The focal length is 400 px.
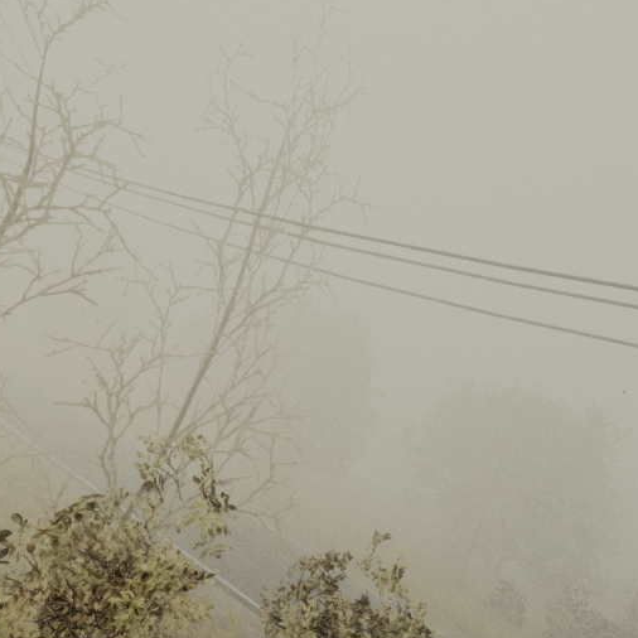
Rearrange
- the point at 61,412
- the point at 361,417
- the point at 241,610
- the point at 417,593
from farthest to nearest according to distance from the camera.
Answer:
1. the point at 361,417
2. the point at 61,412
3. the point at 417,593
4. the point at 241,610

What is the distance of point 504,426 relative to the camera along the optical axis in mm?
30703

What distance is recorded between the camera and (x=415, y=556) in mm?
27631

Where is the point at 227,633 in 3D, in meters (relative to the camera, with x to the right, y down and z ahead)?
(-2.52, 8.85, 10.89)

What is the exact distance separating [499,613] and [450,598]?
387 centimetres

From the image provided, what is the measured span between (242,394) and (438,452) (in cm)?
2081

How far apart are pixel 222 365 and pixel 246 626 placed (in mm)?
34341

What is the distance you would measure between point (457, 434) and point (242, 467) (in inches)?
735

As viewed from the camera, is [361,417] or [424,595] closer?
[424,595]

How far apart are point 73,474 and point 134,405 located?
23435 millimetres

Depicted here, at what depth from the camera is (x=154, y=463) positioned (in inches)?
201

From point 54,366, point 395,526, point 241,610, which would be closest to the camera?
point 241,610

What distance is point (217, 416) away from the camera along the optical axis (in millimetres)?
9379

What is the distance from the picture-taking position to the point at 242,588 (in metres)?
14.0

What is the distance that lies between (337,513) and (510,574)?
56.7ft

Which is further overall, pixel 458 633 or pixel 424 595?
pixel 424 595

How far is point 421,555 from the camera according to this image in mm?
28203

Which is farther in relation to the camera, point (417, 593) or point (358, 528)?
point (358, 528)

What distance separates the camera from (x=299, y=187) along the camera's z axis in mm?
9910
